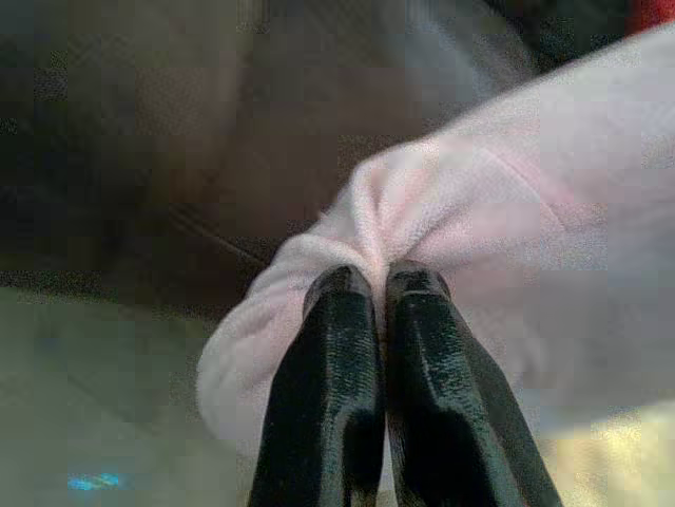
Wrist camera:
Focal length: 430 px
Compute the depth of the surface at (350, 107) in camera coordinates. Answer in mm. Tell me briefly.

The camera is separated from the surface at (350, 107) by 367 mm.

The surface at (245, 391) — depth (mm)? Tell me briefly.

The surface at (245, 391) appears at a camera distance of 116 mm.

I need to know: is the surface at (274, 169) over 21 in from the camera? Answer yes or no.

No

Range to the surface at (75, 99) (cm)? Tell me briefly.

Looking through the camera, the surface at (75, 99) is about 16.6 cm away.

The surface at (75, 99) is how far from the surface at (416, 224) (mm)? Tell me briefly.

From the surface at (416, 224) to the surface at (75, 99) it is 147 mm.

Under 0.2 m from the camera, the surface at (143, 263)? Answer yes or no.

No

